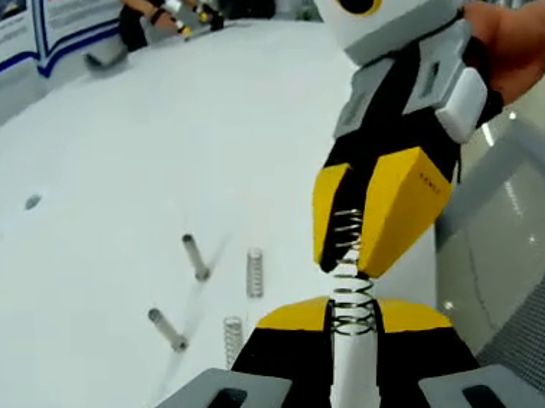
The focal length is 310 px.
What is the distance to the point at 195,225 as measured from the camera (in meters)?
0.371

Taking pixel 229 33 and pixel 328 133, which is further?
pixel 229 33

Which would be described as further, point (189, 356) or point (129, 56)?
point (129, 56)

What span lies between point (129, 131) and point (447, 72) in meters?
0.598

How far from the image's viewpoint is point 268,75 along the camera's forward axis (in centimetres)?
77.1

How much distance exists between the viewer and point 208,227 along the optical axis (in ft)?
1.210

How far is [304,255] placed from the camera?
32.7 centimetres

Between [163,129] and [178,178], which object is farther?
[163,129]

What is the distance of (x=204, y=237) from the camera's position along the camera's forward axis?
356 millimetres

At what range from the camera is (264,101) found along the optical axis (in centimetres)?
63.8

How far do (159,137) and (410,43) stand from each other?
19.53 inches

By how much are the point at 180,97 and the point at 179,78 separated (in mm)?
163

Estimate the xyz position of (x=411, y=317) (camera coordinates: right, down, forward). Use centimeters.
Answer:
(4.3, 3.9, 8.8)

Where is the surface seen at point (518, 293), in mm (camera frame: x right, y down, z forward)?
(211, 93, 202)

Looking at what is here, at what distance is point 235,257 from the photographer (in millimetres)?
333

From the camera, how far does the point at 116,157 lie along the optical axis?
0.497 m

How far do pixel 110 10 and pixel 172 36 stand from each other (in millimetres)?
1256
